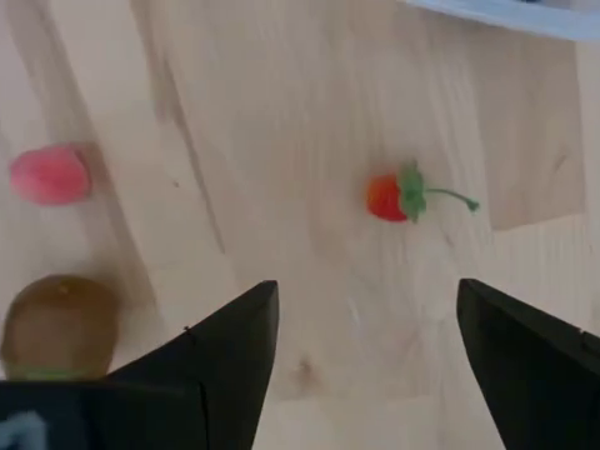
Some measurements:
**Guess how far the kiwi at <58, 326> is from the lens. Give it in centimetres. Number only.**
20.0

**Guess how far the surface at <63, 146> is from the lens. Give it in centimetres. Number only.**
21.1

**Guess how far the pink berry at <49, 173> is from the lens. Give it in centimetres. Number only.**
19.6

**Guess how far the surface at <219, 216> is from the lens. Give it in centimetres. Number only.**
21.8

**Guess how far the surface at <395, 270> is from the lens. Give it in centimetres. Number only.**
21.6

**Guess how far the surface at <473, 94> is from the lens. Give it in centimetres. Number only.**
18.8

